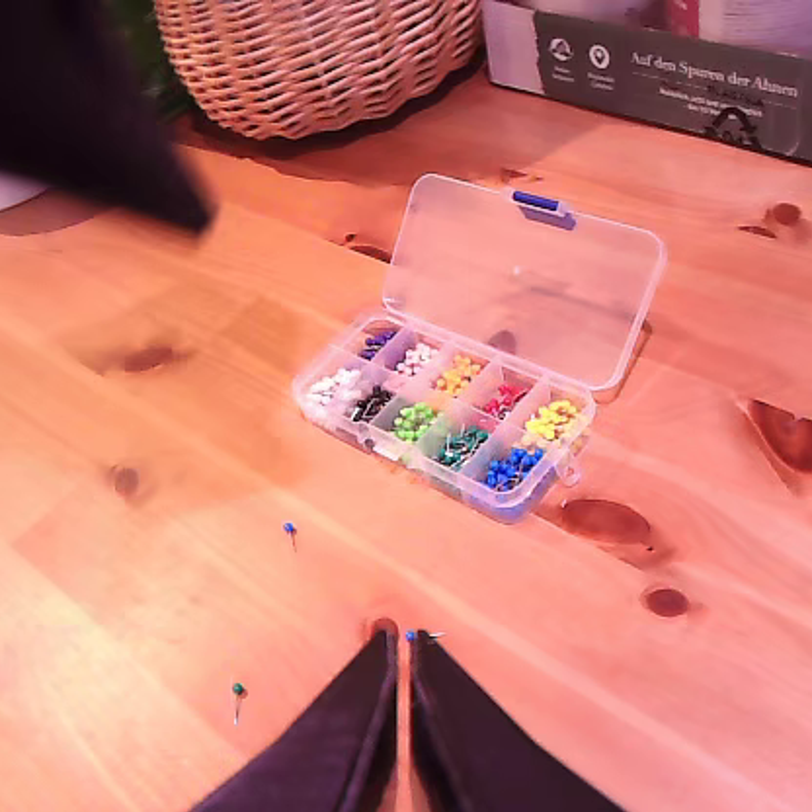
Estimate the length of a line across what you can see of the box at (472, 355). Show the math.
True span ≈ 12.9 cm
Edges: (415, 471), (550, 200)
Apparent span = √((550 - 415)² + (471 - 200)²) = 303 px
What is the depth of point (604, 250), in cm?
37.0
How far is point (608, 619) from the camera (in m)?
0.314
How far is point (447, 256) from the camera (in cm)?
43.4
